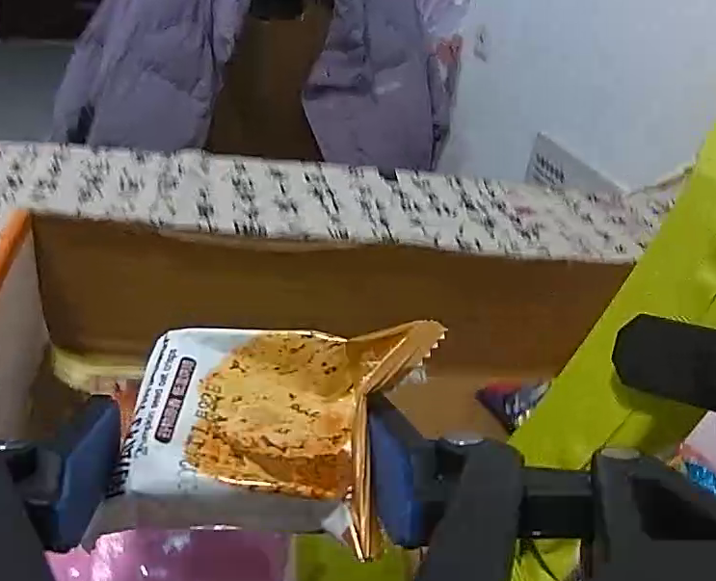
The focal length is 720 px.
- the depth at the orange cracker packet at column 260, row 425? Answer in centimetres. Number only.
= 13.6
- Of the open cardboard box at column 322, row 280 and the purple jacket at column 166, row 34, which one is farther from the camera?
= purple jacket
- Need depth of the spot at column 70, row 176 from the camera. Answer in centimetres. Number only.
= 49.0
- The spot at column 75, row 204 or the spot at column 123, row 488, which one's closer?
= spot at column 123, row 488
- So how far is the spot at column 75, row 204 from the purple jacket at column 166, row 34? Answer in centimetres. Number only.
= 64.7
- How far away does the spot at column 417, row 23 sit from the point where this was shot? Answer in centimetres. Number only.
= 112.8
- camera to the spot at column 435, row 462 distance pls
Answer in centimetres. Number only.
= 11.0
